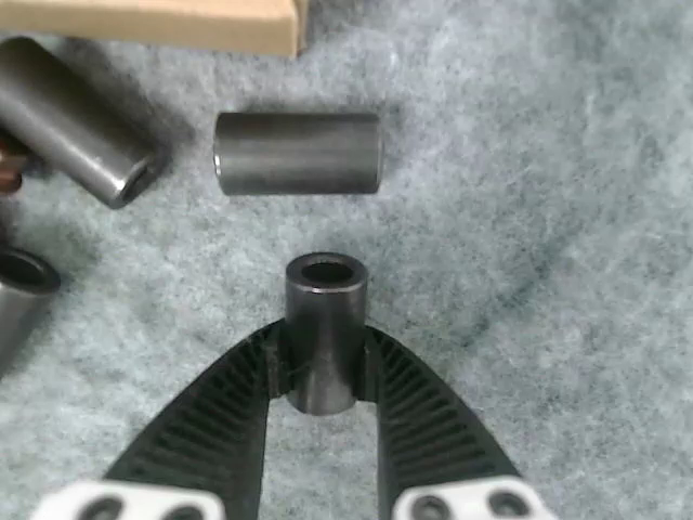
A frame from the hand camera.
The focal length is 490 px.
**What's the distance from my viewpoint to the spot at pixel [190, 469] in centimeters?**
8.0

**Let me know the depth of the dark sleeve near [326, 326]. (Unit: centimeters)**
10.4

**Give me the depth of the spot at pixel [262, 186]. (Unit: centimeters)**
10.3

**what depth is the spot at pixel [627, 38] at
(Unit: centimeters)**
11.7

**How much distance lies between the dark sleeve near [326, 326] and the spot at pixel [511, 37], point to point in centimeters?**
8.0

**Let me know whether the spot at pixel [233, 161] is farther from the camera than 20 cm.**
No.

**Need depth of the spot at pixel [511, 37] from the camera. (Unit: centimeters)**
11.5

